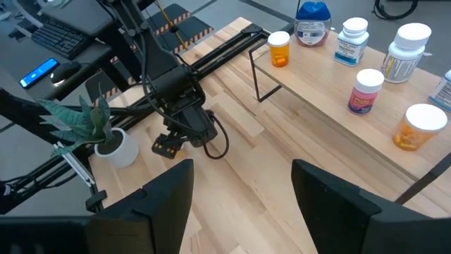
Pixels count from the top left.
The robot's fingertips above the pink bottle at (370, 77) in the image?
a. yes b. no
b. no
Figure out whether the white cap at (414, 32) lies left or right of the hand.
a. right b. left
a. right
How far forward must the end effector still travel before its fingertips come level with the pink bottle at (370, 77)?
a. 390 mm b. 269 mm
b. 269 mm
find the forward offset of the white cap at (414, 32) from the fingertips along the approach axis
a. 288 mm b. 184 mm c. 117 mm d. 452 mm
a. 288 mm
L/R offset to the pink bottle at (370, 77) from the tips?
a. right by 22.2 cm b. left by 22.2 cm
a. right by 22.2 cm
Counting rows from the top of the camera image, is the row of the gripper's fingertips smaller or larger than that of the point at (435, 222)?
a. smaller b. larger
a. smaller
